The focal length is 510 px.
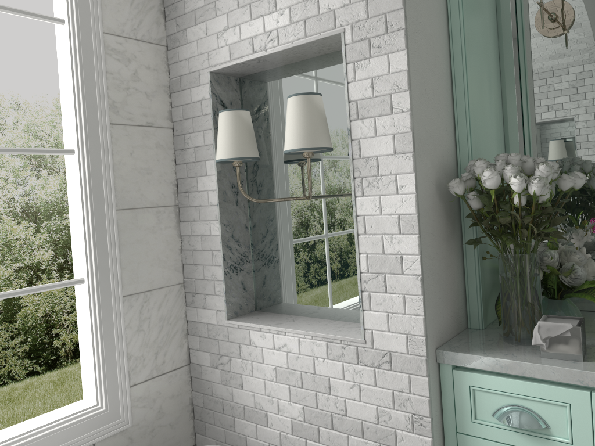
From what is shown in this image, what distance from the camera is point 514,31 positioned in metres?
2.19

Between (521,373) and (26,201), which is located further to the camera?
(26,201)

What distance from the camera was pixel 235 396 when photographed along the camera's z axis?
7.39 ft

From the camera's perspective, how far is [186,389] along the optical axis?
241 cm

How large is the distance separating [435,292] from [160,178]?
51.7 inches

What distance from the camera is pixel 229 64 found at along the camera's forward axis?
215 centimetres

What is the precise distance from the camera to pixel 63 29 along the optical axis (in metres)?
2.07

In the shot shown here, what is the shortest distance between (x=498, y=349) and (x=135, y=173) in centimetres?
159

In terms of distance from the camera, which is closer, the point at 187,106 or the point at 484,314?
the point at 484,314

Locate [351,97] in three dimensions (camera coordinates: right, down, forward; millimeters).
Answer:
(188, -363, 1802)

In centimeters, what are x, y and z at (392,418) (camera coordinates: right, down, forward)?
(33, 75, 177)

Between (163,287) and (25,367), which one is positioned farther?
(25,367)

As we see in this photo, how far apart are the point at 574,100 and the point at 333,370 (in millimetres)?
1438

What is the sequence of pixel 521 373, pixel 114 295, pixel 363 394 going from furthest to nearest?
pixel 114 295
pixel 363 394
pixel 521 373

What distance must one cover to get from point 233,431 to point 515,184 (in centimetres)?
159

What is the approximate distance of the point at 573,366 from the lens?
1497 millimetres

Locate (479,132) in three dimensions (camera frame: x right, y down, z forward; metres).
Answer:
(0.70, -0.27, 2.00)

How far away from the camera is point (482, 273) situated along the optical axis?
1.94 meters

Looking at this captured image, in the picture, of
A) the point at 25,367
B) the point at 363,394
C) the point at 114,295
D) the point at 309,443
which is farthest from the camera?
the point at 25,367

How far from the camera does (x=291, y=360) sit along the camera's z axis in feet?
6.69

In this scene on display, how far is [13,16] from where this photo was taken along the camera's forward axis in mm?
6794

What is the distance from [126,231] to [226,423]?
0.96 metres

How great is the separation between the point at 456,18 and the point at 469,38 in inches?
3.6
